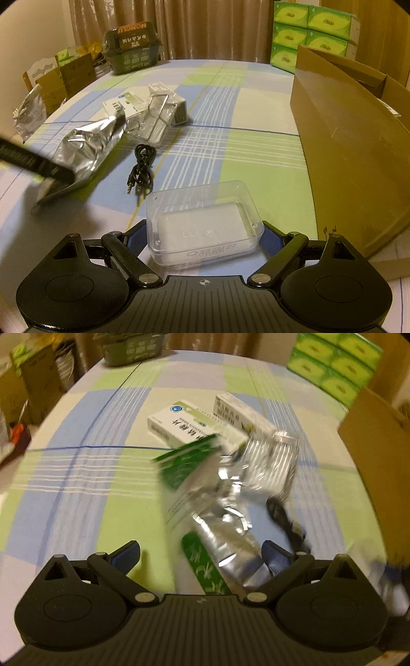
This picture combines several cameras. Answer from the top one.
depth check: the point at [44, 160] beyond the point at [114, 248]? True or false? true
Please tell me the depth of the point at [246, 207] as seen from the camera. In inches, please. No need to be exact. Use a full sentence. From the lens, the point at [246, 207] is about 6 in away.
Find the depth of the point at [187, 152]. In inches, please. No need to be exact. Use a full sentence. In this image, the depth of the point at [187, 152] is roughly 10 in.
